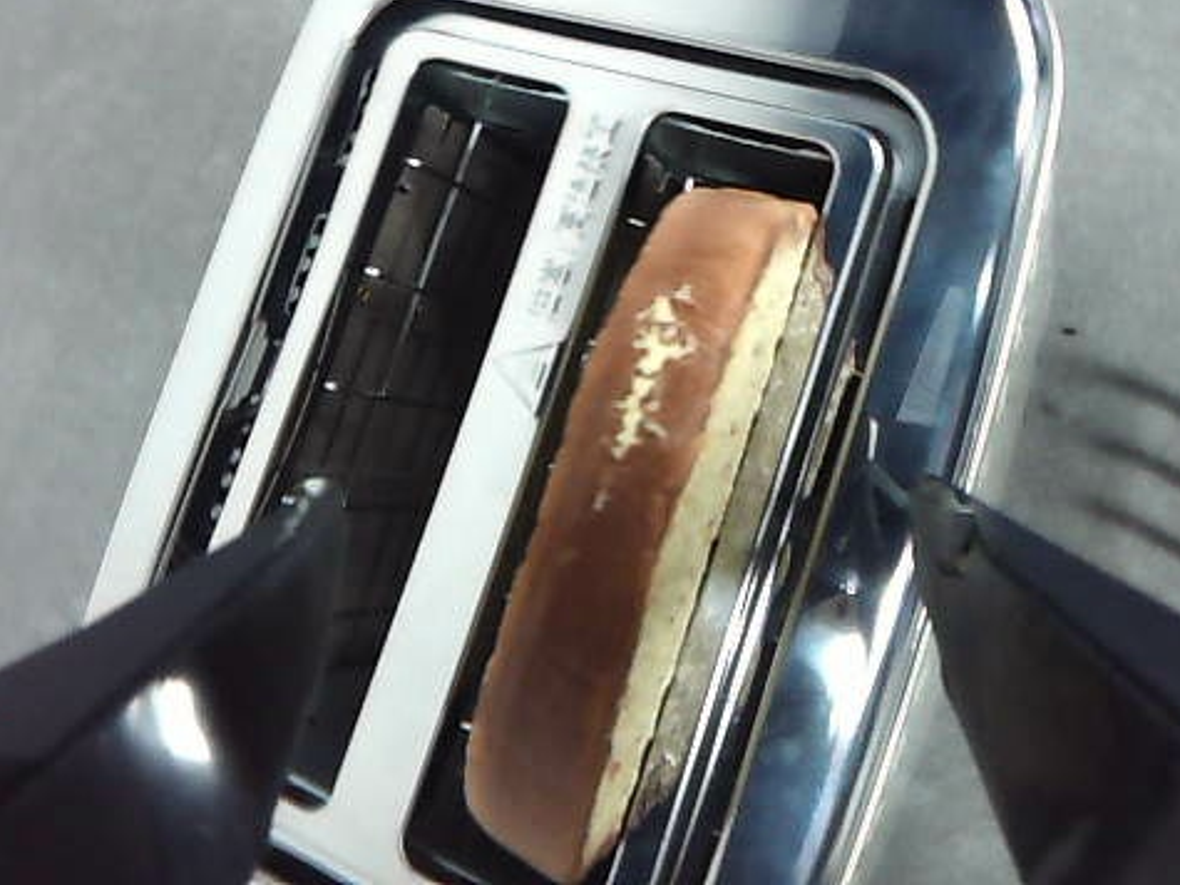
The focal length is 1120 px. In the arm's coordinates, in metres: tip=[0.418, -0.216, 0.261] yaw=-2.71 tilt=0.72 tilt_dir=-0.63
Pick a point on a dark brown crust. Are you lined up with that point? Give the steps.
Dark brown crust: pixel (649, 525)
Where the gripper would land, going straight down: (670, 522)
Offset right in the picture ≈ -0.004 m
Offset up in the picture ≈ -0.001 m
Picture right, in the arm's axes = (cos(yaw), sin(yaw)) = (cos(-2.71), sin(-2.71)) = (-0.908, -0.418)
Picture up, in the arm's axes = (-sin(yaw), cos(yaw)) = (0.418, -0.908)
Move = offset right * picture right + offset up * picture up = -0.004 * (-0.908, -0.418) + (-0.001) * (0.418, -0.908) = (0.003, 0.003) m
Goal = tip + move = (0.418, -0.216) + (0.003, 0.003) = (0.421, -0.213) m
Length of the move = sqrt(0.003^2 + 0.003^2) = 0.004 m
Lined up (within 0.02 m)? 0.004 < 0.02, so yes
